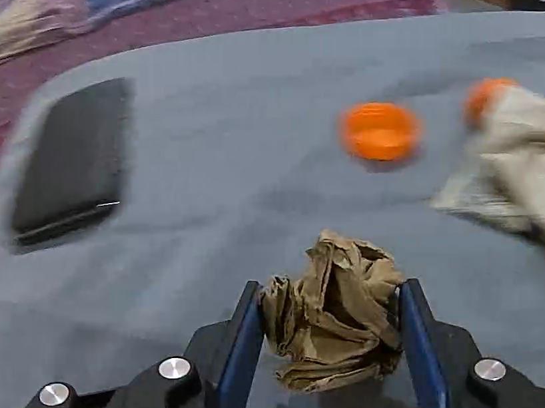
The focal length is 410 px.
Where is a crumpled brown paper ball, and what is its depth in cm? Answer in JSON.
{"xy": [332, 309], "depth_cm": 11.3}
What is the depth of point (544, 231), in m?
0.174
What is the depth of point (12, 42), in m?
0.725
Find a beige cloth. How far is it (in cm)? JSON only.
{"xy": [531, 159], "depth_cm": 18.9}
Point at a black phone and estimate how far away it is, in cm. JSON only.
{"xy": [74, 159], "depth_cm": 22.8}
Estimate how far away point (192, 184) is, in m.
0.223
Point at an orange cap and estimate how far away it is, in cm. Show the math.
Position in the image: (380, 129)
Opposite edges: (339, 132), (420, 132)
Size in pixels = 420 - 339 = 81 px
Actual size ~ 4.8 cm
Depth = focal length * actual size / size in pixels = 410 * 4.8 / 81 = 24.3 cm
